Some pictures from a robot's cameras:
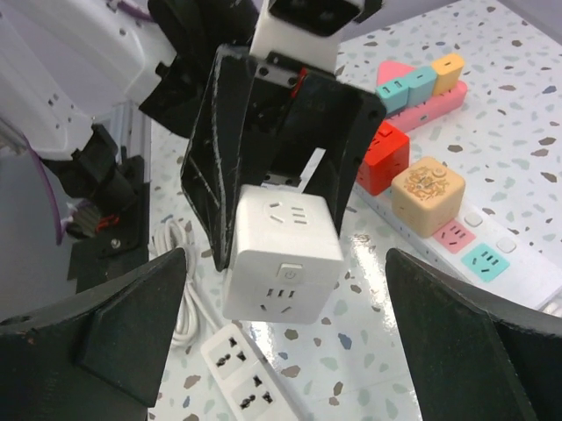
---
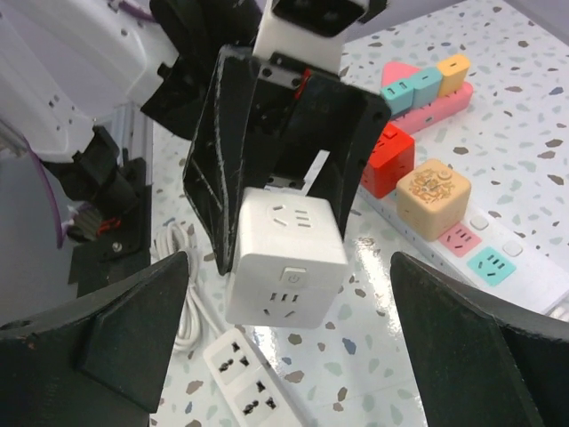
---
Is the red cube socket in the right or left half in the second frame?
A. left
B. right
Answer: B. right
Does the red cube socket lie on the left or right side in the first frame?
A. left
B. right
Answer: B. right
